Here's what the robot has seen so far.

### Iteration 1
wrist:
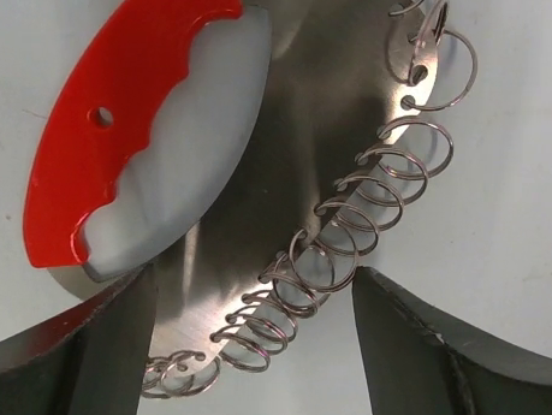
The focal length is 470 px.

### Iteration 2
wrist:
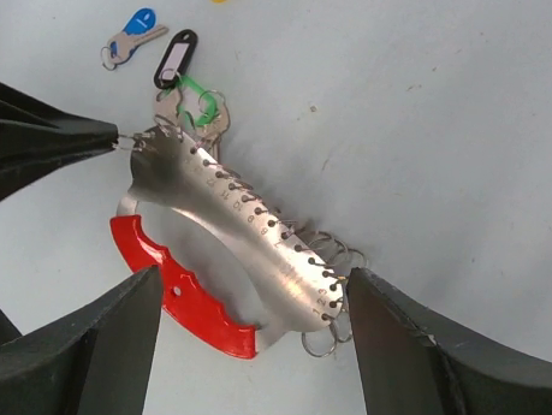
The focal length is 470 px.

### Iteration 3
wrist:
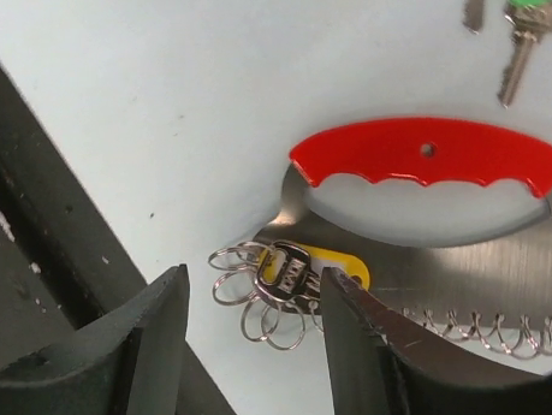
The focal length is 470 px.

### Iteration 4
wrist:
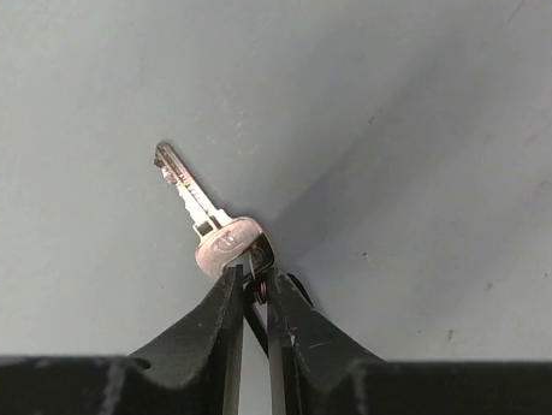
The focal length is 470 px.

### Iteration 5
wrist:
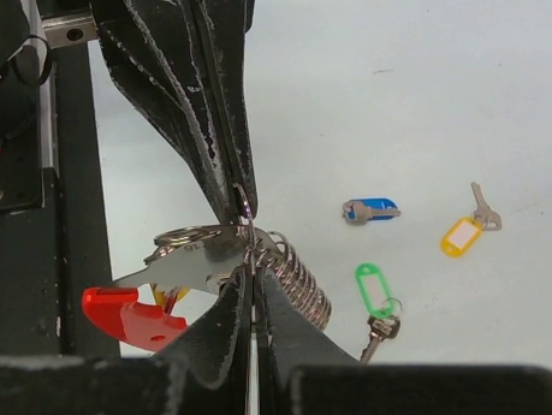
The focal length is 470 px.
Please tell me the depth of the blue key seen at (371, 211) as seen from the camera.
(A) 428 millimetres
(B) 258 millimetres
A

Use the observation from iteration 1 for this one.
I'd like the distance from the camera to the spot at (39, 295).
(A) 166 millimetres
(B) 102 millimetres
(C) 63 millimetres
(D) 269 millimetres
A

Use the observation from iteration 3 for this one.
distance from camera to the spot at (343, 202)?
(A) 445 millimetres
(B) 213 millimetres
B

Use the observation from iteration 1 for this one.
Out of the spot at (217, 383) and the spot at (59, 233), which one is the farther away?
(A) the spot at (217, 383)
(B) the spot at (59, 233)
A

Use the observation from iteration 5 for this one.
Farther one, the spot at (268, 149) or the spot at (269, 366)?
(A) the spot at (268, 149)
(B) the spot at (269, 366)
A

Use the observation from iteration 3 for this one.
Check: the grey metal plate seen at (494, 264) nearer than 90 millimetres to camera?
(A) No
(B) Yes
A

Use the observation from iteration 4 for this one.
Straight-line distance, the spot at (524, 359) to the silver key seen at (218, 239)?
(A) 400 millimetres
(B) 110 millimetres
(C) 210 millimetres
B

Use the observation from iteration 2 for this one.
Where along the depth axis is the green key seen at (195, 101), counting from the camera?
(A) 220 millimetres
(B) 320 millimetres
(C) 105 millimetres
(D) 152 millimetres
B

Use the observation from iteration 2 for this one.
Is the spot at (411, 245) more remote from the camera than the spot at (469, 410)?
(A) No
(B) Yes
B

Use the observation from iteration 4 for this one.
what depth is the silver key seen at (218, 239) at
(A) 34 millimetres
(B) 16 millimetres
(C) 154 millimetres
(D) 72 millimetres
C

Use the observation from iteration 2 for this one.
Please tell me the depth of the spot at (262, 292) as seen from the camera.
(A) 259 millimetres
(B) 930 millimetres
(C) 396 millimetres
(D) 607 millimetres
A

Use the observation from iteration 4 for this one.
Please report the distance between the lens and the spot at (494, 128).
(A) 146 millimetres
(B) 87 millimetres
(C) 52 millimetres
A

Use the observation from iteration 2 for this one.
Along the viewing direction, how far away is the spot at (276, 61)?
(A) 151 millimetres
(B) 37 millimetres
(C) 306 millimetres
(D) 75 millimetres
C

